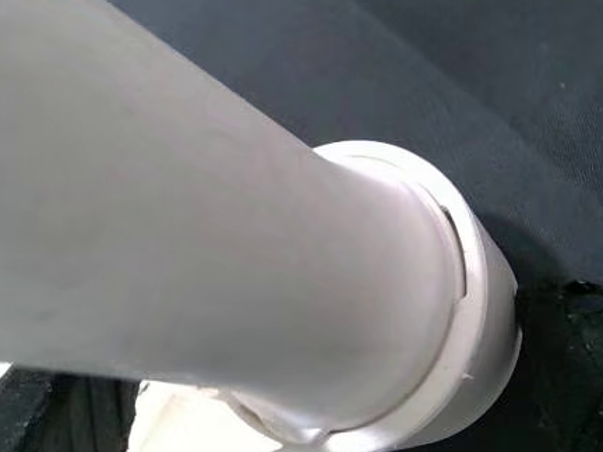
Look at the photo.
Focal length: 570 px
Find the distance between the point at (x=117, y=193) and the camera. 5.3 centimeters
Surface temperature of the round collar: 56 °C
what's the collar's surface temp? The collar's surface temperature is 56 °C.
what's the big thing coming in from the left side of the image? It's a thick, smooth white cylindrical part, like a tube.
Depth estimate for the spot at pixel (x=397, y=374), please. 7.8 centimeters
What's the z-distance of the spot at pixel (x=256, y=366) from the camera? 6.8 centimeters
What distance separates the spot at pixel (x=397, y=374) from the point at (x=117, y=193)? 4.6 centimeters
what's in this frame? A close-up of a thick, smooth white tube-shaped part set into a round white collar, with a dark grey surface behind it and black material at the lower corners.
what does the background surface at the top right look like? Dark grey, lightly textured surface
